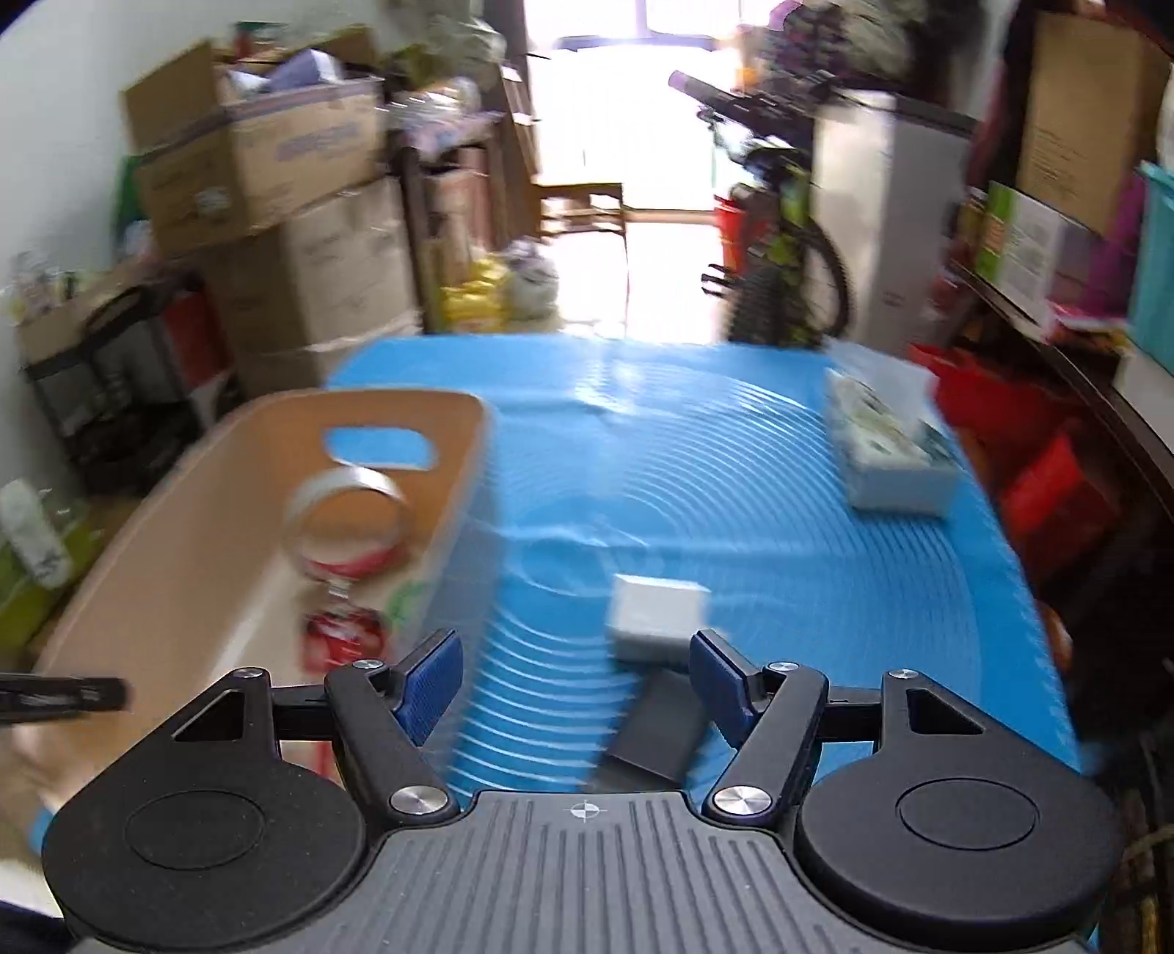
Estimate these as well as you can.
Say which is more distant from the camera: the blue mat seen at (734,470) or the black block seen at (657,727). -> the blue mat
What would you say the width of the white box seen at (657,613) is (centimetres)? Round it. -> 5 cm
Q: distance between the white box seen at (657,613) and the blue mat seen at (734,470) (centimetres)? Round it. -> 18 cm
